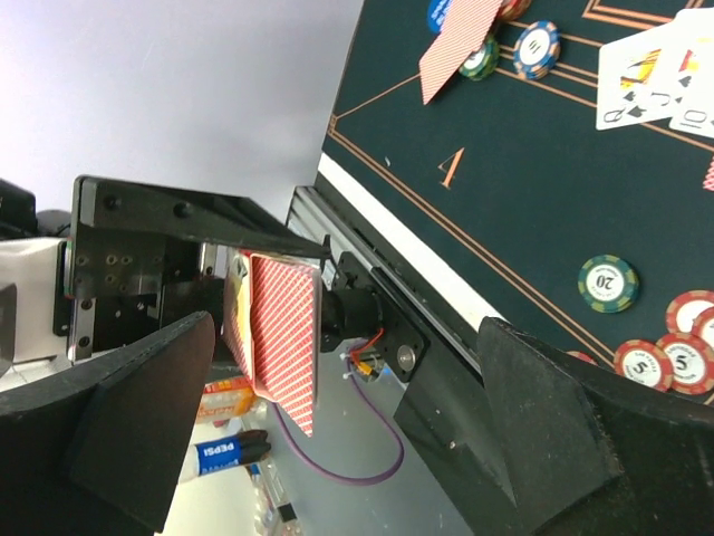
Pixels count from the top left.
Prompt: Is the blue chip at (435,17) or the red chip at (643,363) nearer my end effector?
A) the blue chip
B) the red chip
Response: B) the red chip

